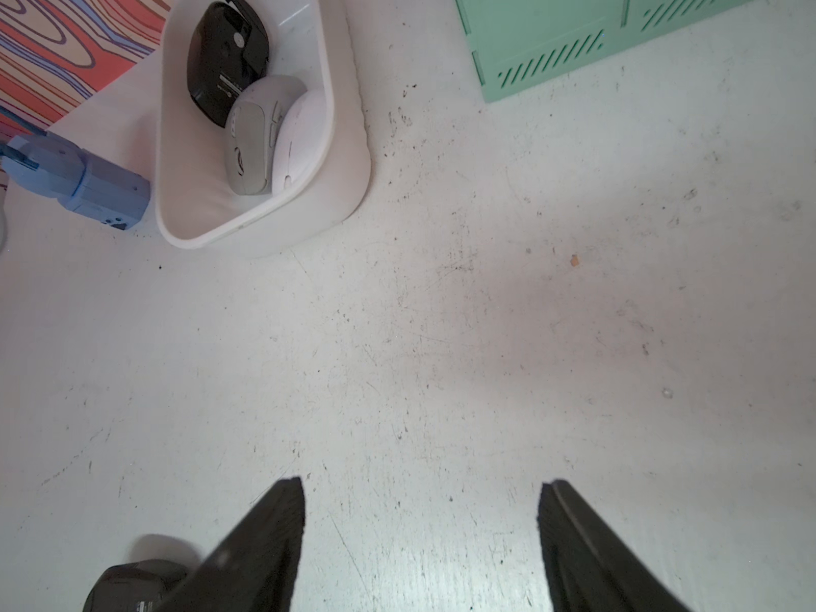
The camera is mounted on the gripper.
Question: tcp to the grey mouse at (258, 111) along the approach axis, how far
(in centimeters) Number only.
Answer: 25.0

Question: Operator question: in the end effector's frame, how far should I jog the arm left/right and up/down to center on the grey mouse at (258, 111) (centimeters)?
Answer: left: 14.0, up: 9.5

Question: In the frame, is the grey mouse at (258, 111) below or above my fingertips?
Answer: above

